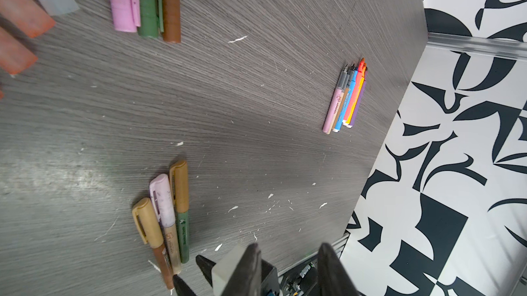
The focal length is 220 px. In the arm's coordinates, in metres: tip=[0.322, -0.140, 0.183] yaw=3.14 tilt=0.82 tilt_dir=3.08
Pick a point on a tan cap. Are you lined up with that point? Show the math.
Tan cap: at (143, 212)
Spot straight below the gripper: (146, 127)
Gap right in the image ≈ -0.027 m
Gap up in the image ≈ -0.072 m
Image right, in the arm's axes = (cos(yaw), sin(yaw)) = (cos(3.14), sin(3.14)) = (-1.000, 0.002)
Image up, in the arm's axes = (-sin(yaw), cos(yaw)) = (-0.002, -1.000)
Move = gap right × image right + gap up × image up = -0.027 × (-1.000, 0.002) + (-0.072) × (-0.002, -1.000) = (0.027, 0.072) m
Goal = tip + move = (0.322, -0.140) + (0.027, 0.072) = (0.349, -0.068) m
Length of the move = √(0.027² + 0.072²) = 0.077 m
Lined up (within 0.02 m)? 0.077 ≥ 0.02, so no
